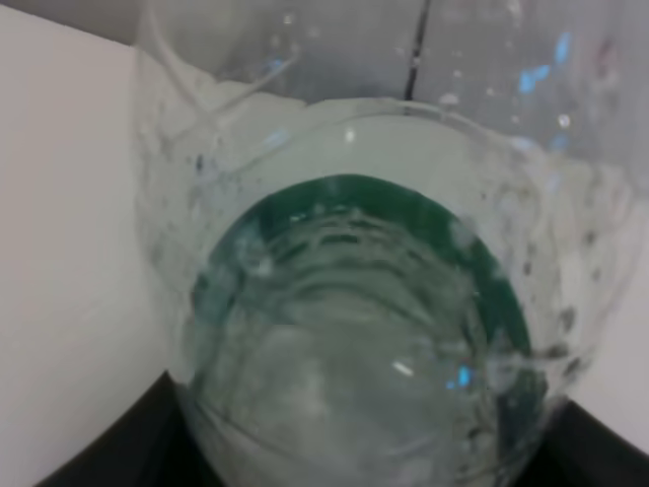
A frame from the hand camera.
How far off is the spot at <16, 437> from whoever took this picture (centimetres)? 14.7 centimetres
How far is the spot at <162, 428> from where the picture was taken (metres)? 0.108 metres
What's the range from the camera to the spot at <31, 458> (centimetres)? 8.2 centimetres
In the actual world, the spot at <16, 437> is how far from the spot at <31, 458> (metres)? 0.076 metres
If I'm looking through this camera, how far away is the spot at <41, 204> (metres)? 0.204 metres
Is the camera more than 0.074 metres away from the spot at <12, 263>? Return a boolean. true
